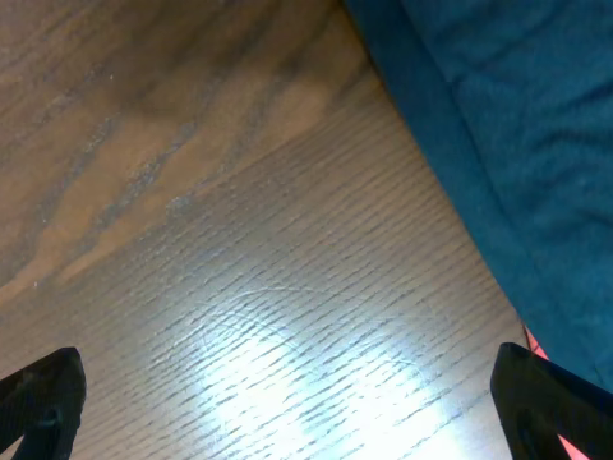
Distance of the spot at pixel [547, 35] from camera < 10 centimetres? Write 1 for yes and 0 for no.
0
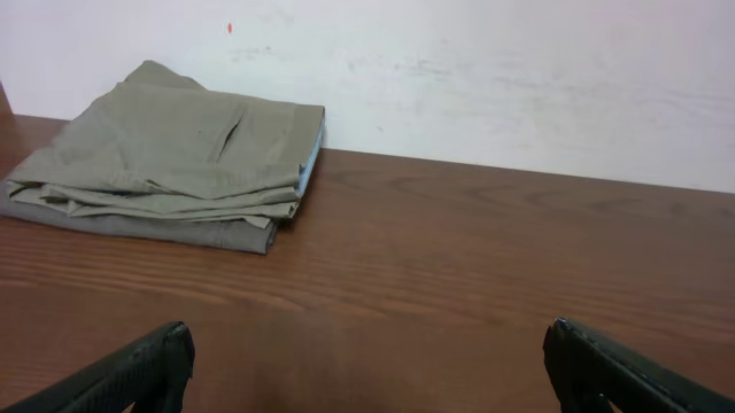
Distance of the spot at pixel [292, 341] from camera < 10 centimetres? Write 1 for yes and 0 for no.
0
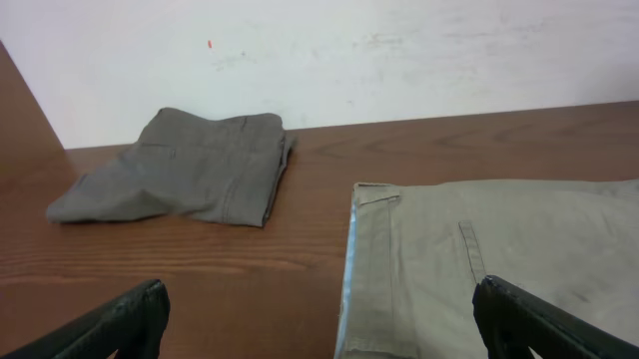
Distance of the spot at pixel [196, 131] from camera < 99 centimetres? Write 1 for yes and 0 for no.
1
